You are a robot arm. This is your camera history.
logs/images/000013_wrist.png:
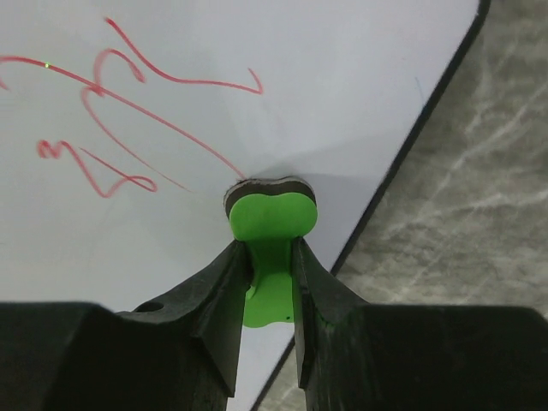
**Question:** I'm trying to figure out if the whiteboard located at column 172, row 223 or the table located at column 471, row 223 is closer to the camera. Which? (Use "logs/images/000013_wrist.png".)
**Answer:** The whiteboard.

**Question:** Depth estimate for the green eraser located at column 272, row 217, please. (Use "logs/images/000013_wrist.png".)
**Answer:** 13.2 cm.

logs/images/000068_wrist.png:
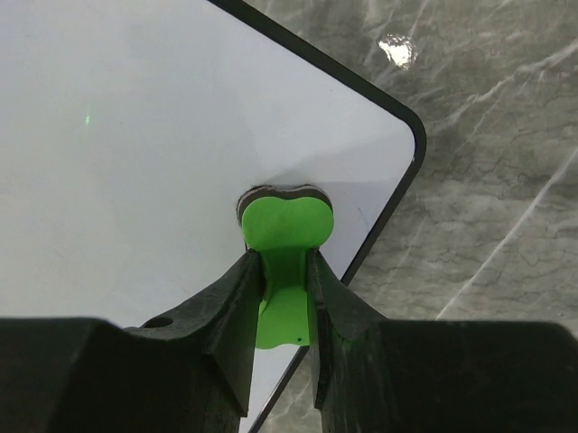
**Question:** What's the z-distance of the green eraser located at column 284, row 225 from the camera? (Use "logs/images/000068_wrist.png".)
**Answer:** 13.2 cm.

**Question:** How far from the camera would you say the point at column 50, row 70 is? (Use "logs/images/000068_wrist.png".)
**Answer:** 12.5 cm.

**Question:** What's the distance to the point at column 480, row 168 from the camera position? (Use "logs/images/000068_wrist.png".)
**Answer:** 19.3 cm.

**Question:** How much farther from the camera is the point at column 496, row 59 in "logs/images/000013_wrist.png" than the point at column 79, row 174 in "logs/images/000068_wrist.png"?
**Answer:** 3.9 cm.

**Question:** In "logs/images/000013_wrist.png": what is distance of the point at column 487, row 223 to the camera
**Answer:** 21.3 cm.

